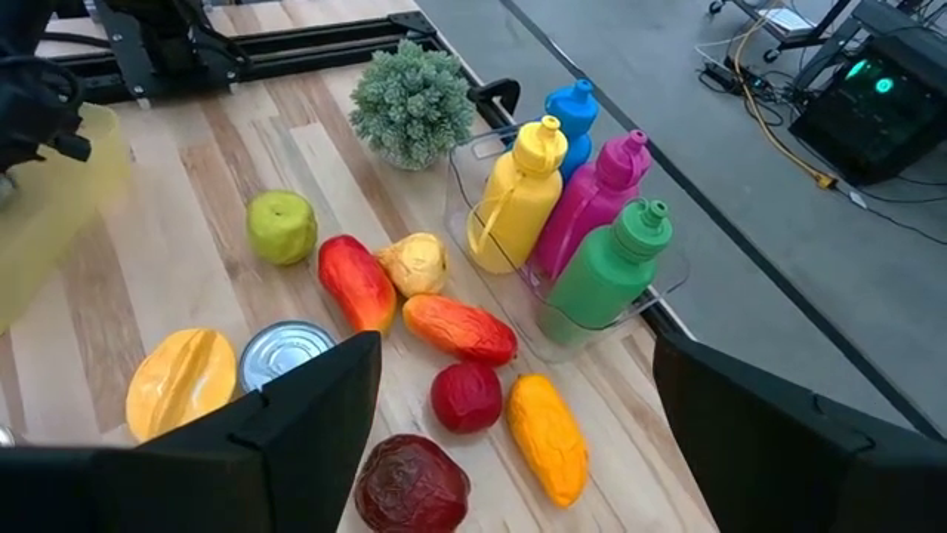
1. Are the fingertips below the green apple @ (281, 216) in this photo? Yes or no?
Yes.
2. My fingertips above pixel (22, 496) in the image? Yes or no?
Yes.
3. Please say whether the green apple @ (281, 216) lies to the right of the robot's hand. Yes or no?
no
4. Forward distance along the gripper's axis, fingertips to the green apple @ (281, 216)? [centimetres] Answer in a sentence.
The forward offset of the green apple @ (281, 216) from the gripper's fingertips along the approach axis is 36.6 centimetres.
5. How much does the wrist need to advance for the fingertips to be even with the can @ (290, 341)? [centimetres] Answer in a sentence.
The along-axis distance from the fingertips to the can @ (290, 341) works out to 29.2 centimetres.
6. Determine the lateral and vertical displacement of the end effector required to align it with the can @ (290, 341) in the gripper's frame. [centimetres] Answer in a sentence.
The in-plane displacement from the gripper axis to the can @ (290, 341) amounts to 17.7 centimetres to the left and 16.1 centimetres down.
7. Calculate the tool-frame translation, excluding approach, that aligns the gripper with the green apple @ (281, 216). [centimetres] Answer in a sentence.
Aligning the claw with the green apple @ (281, 216) in gripper coordinates takes 20.0 centimetres to the left and 6.3 centimetres down.
